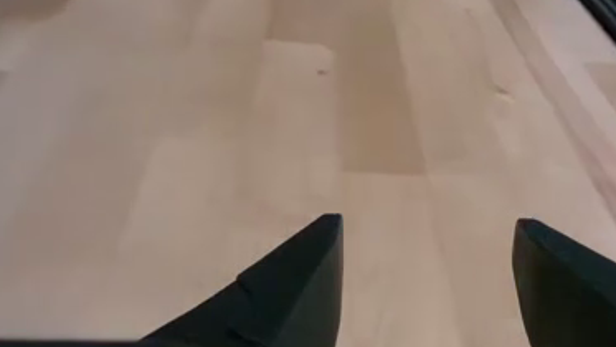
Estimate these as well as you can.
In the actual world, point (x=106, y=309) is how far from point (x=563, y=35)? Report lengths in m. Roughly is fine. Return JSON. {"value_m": 0.39}
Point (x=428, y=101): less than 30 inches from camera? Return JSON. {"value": true}
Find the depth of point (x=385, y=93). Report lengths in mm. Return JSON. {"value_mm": 337}
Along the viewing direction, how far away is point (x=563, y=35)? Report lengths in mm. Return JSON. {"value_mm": 419}
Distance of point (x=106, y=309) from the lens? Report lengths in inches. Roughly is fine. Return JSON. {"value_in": 9}
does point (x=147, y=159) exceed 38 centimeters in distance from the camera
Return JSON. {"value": false}
